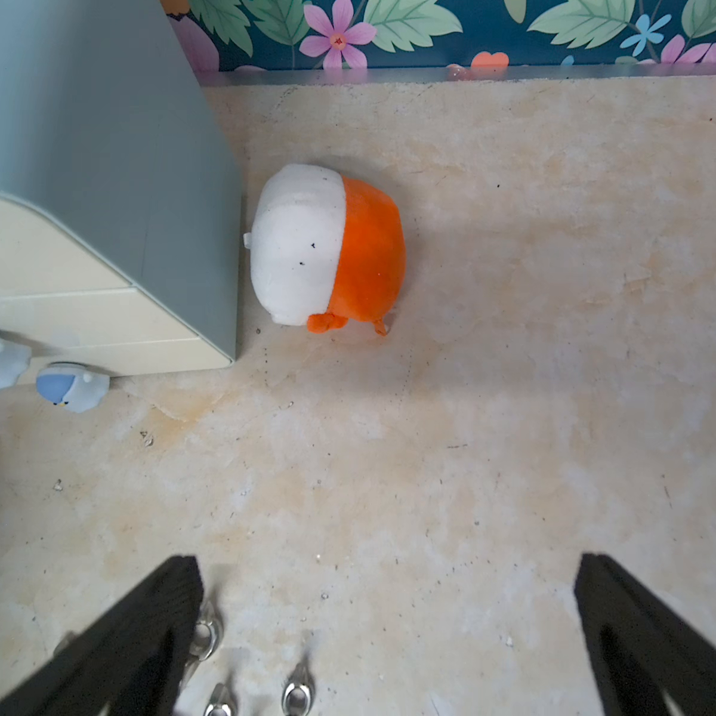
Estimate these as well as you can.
Input: Before the grasp: does the orange-white plush fit within a 0.05 m grip aperture? Reply YES or NO.
Output: NO.
